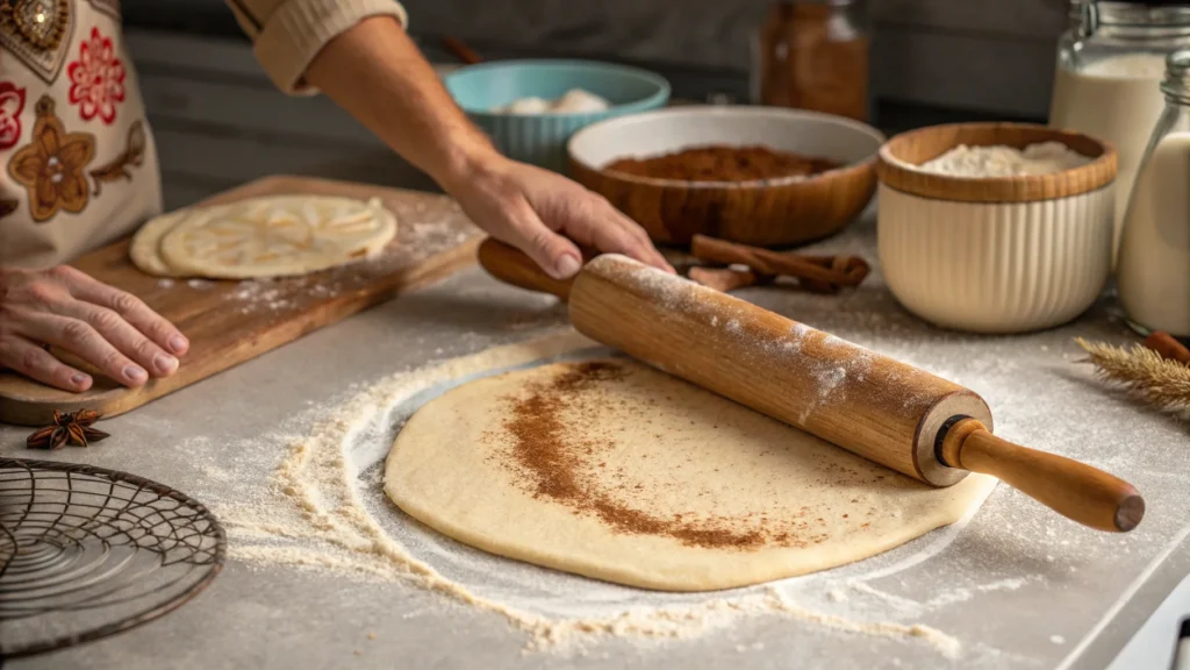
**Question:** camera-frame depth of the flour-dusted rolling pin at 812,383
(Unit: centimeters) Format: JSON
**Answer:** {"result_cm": 100.2}

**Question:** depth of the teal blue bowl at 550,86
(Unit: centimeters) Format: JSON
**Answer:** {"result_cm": 158.3}

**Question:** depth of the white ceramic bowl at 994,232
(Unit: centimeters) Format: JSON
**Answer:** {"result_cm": 109.6}

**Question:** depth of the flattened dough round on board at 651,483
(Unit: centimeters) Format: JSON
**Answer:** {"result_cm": 98.0}

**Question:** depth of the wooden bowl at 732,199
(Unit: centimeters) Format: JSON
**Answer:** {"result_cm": 124.2}

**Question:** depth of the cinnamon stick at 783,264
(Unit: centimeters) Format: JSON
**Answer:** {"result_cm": 121.7}

